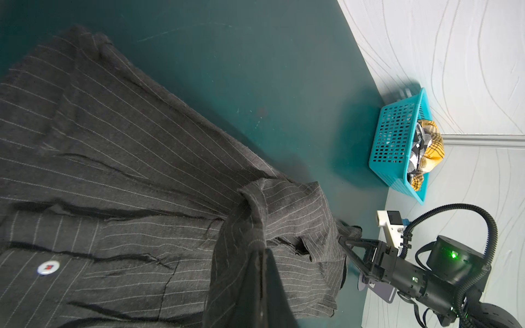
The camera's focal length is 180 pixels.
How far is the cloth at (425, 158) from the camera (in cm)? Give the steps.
Real size ≈ 22.3 cm
Edge pixels: (419, 190), (434, 122)
Size in pixels = √((434 − 419)² + (190 − 122)²) = 70 px
Distance from the camera = focal length × real size / size in pixels = 180 × 22.3 / 70 = 57.3 cm
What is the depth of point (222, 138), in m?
0.222
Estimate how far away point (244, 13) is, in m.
0.240
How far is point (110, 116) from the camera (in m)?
0.162
